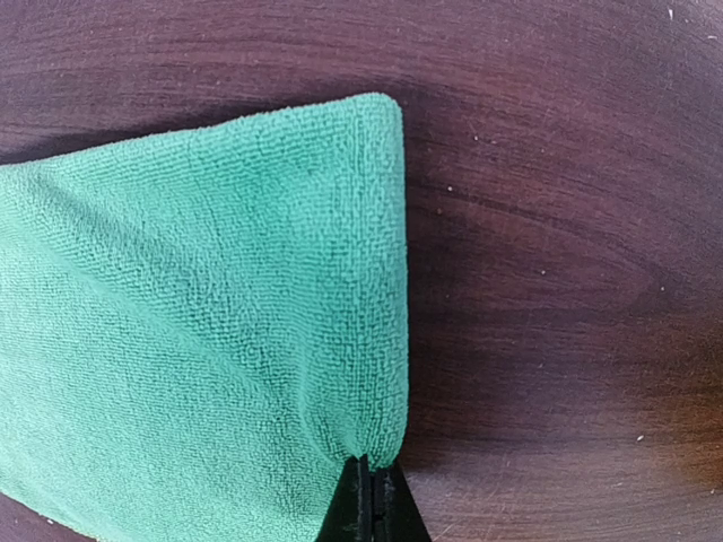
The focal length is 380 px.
Looking through the camera, the spot at column 412, row 53 is about 100 millimeters away.
Seen from the camera, the spot at column 446, row 363 lies at a depth of 106 millimeters.
The estimated depth of the spot at column 314, row 402 from the camera is 97 millimeters.
Measured from the camera, the spot at column 138, row 367 is 106 millimeters away.
The spot at column 428, row 510 lies at roughly 110 millimeters from the camera.
